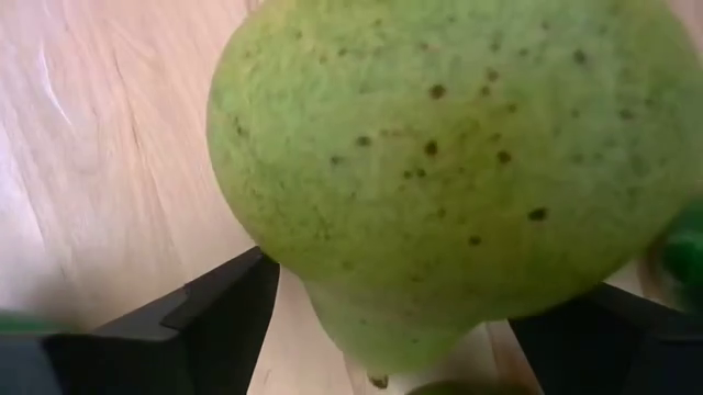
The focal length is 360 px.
the spot at column 124, row 183 or the spot at column 158, row 358 farther away - the spot at column 124, row 183
foreground pick, the spot at column 500, row 98 vs the spot at column 135, row 108 - the spot at column 500, row 98
closest to lens, the spot at column 123, row 322 or the spot at column 269, row 315 - the spot at column 123, row 322
line length the spot at column 135, row 108 to the spot at column 269, row 315 - 80 mm
depth at the spot at column 33, row 325 - 118 mm
measured distance the spot at column 123, row 322 to the spot at column 500, row 98 - 70 mm
